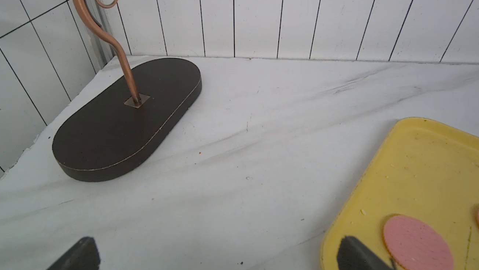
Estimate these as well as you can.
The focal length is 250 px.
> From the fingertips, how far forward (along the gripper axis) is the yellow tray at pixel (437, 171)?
0.109 m
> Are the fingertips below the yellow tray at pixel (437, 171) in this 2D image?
yes
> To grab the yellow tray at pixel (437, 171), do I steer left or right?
right
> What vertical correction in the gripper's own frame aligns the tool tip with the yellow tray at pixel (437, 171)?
down 0.060 m
